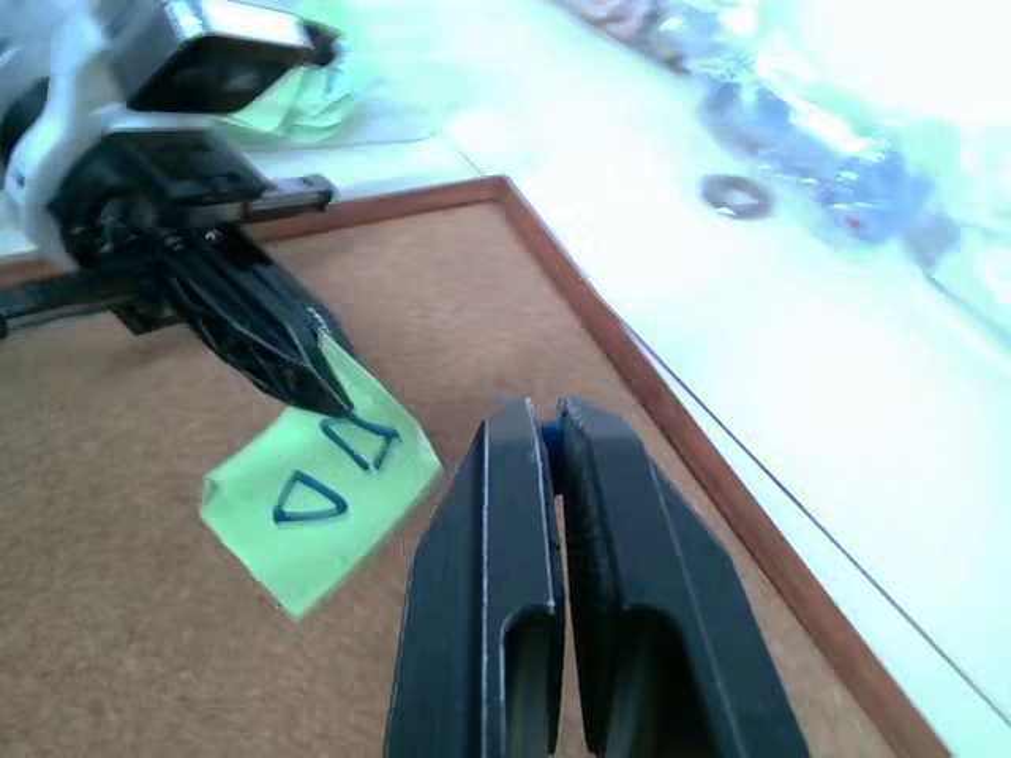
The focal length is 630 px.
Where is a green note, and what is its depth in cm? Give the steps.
Pixel: (304, 545)
Opposite edges: (245, 564), (390, 397)
Size in the image = √((390 − 245)² + (564 − 397)²) = 221 px
Physical size ≈ 6.2 cm
Distance = focal length × physical size ÷ size in the image = 630 × 6.2 ÷ 221 = 17.7 cm
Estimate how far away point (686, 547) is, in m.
0.065
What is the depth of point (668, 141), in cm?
44.9
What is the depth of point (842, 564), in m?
0.254
